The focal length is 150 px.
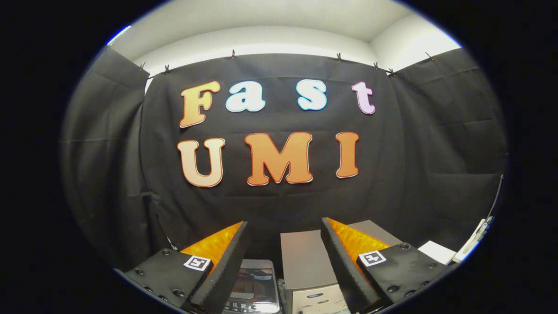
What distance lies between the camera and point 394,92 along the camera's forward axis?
1009 mm

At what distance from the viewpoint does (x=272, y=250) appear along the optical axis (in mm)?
876

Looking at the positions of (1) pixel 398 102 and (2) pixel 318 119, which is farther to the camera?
(1) pixel 398 102

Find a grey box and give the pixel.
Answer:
(303, 264)

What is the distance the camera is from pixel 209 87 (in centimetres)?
84.1

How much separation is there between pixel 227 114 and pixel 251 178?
461mm

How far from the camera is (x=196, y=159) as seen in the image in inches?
33.35

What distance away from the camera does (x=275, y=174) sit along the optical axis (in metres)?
0.855

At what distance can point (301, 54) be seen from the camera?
35.75 inches

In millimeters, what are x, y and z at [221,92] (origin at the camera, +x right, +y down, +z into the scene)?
(-376, -474, 853)

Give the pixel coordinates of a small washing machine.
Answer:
(254, 288)

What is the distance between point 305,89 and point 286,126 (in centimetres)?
32.2

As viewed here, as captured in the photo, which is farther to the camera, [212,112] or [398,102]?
[398,102]

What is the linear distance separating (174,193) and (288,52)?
150.1 cm

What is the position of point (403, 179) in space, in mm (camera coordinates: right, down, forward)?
(1039, 213, 943)

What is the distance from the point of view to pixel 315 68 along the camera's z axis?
35.86 inches

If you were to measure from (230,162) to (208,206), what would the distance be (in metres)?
0.372

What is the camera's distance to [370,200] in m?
0.899
